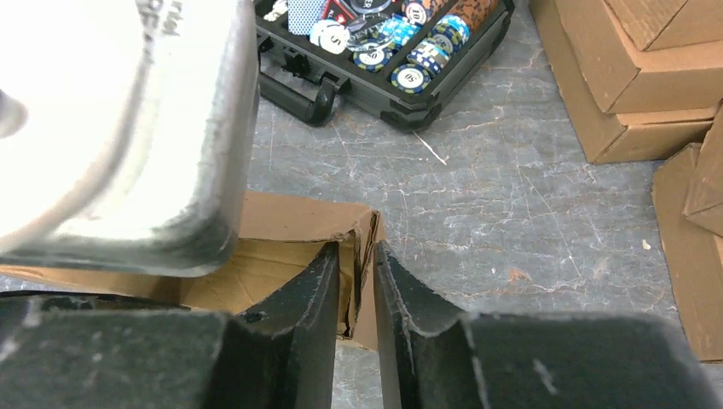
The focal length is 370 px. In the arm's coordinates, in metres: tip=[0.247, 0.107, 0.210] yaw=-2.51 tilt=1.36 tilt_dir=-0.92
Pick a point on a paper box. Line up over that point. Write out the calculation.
Paper box: pixel (691, 244)
Going straight down, the gripper lands at: (355, 247)
Gap right in the image ~ 0.266 m
Gap up in the image ~ 0.057 m
Image right, in the arm's axes = (cos(yaw), sin(yaw)) = (cos(-2.51), sin(-2.51)) = (-0.807, -0.590)
Image up, in the arm's axes = (-sin(yaw), cos(yaw)) = (0.590, -0.807)
Move = gap right * image right + gap up * image up = 0.266 * (-0.807, -0.590) + 0.057 * (0.590, -0.807) = (-0.181, -0.203) m
Target = tip + move = (0.247, 0.107) + (-0.181, -0.203) = (0.066, -0.096) m
Length of the move = sqrt((-0.181)**2 + (-0.203)**2) = 0.272 m
Lined up to begin with (within 0.02 m)? 0.272 >= 0.02, so no
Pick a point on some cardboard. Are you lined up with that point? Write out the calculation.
Cardboard: pixel (623, 136)
Going straight down, the gripper lands at: (355, 247)
Gap right in the image ~ 0.231 m
Gap up in the image ~ 0.155 m
Image right, in the arm's axes = (cos(yaw), sin(yaw)) = (cos(-2.51), sin(-2.51)) = (-0.807, -0.590)
Image up, in the arm's axes = (-sin(yaw), cos(yaw)) = (0.590, -0.807)
Move = gap right * image right + gap up * image up = 0.231 * (-0.807, -0.590) + 0.155 * (0.590, -0.807) = (-0.095, -0.261) m
Target = tip + move = (0.247, 0.107) + (-0.095, -0.261) = (0.152, -0.154) m
Length of the move = sqrt((-0.095)**2 + (-0.261)**2) = 0.278 m
Lined up (within 0.02 m)? 0.278 >= 0.02, so no
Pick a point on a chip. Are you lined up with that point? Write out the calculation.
Chip: pixel (410, 77)
Going straight down, the gripper lands at: (355, 247)
Gap right in the image ~ 0.042 m
Gap up in the image ~ 0.243 m
Image right, in the arm's axes = (cos(yaw), sin(yaw)) = (cos(-2.51), sin(-2.51)) = (-0.807, -0.590)
Image up, in the arm's axes = (-sin(yaw), cos(yaw)) = (0.590, -0.807)
Move = gap right * image right + gap up * image up = 0.042 * (-0.807, -0.590) + 0.243 * (0.590, -0.807) = (0.109, -0.221) m
Target = tip + move = (0.247, 0.107) + (0.109, -0.221) = (0.356, -0.114) m
Length of the move = sqrt(0.109**2 + (-0.221)**2) = 0.246 m
Lined up (within 0.02 m)? 0.246 >= 0.02, so no
